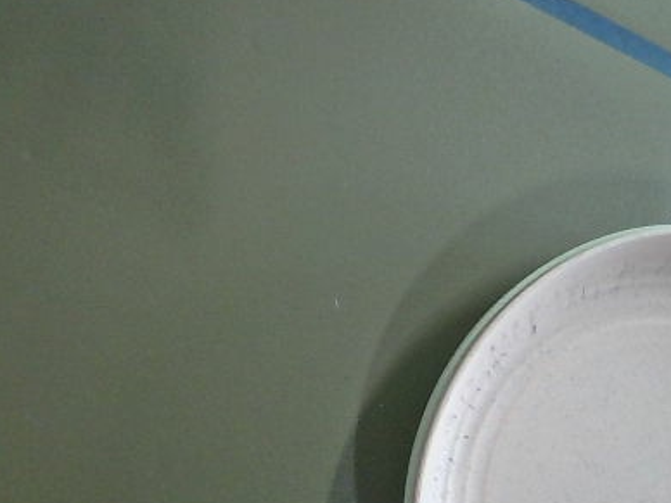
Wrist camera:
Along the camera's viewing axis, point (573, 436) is 33.0 cm out.
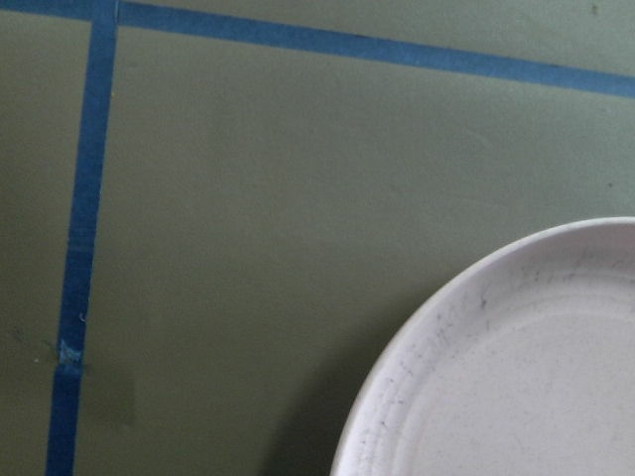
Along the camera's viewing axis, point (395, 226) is 19.2 cm out.
